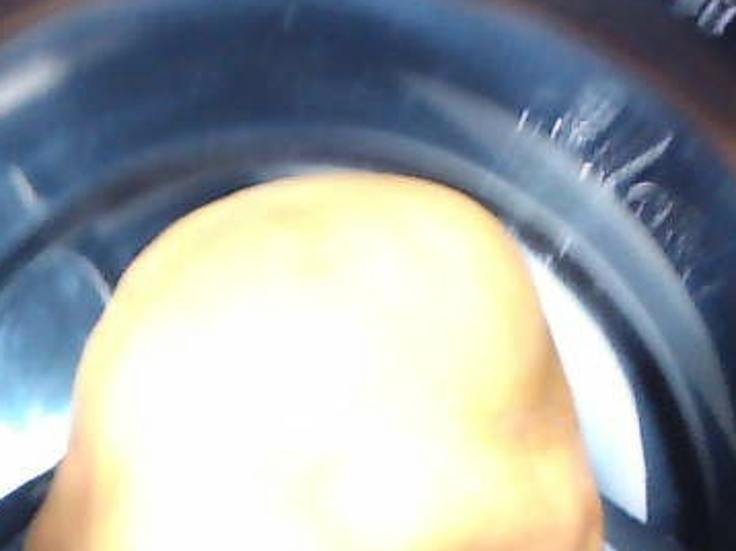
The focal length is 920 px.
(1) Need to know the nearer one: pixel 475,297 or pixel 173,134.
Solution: pixel 475,297
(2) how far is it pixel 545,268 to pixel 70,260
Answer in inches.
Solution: 3.2 inches
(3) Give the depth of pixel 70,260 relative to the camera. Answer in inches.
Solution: 6.2 inches
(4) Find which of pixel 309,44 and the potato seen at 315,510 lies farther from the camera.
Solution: pixel 309,44
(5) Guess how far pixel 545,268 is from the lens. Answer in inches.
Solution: 6.5 inches
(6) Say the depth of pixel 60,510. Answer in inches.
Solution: 3.4 inches
